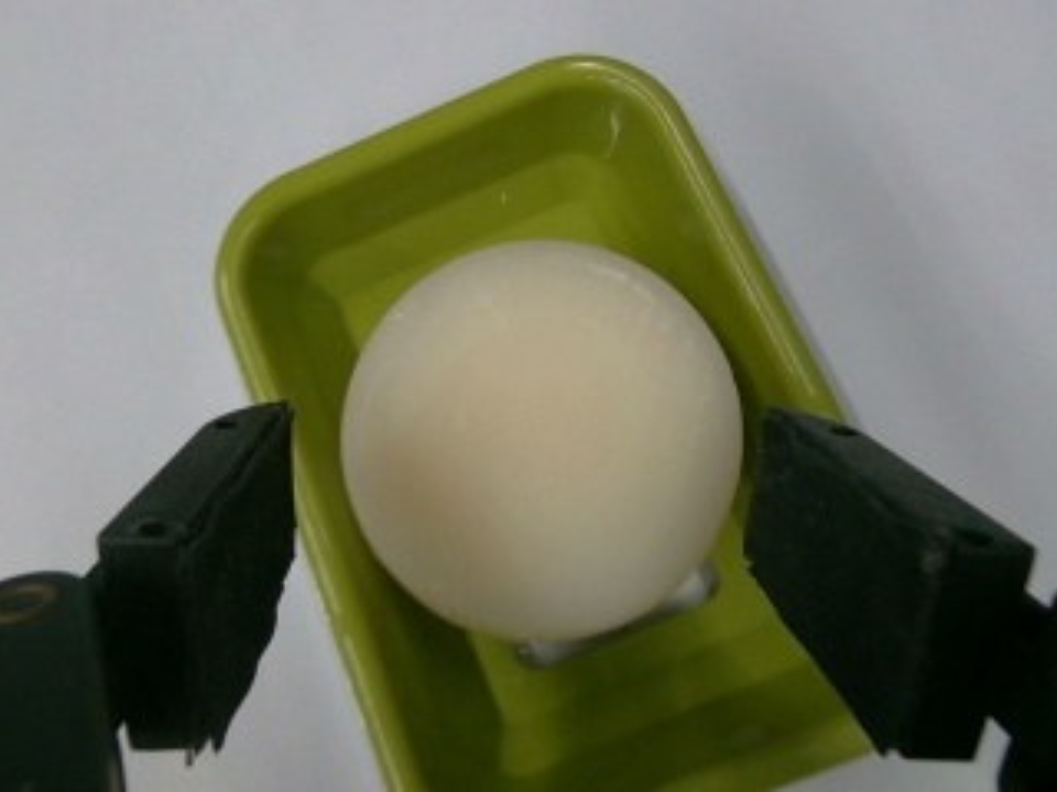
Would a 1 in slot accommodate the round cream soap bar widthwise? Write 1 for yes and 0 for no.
0

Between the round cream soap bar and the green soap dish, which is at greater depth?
green soap dish

